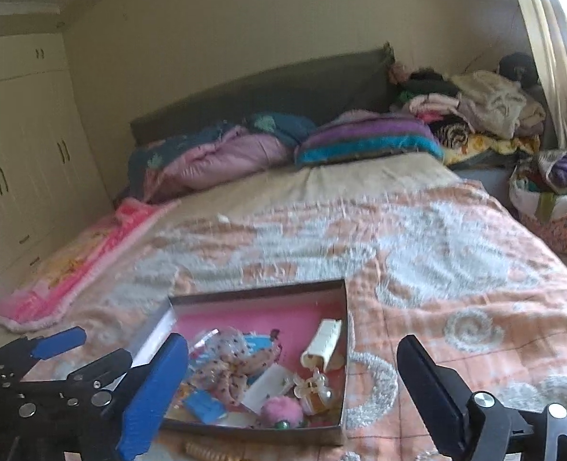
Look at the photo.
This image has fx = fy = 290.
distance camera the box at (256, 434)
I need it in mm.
217 mm
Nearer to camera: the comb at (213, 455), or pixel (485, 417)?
Pixel (485, 417)
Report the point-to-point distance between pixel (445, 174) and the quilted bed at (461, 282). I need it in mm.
563 mm
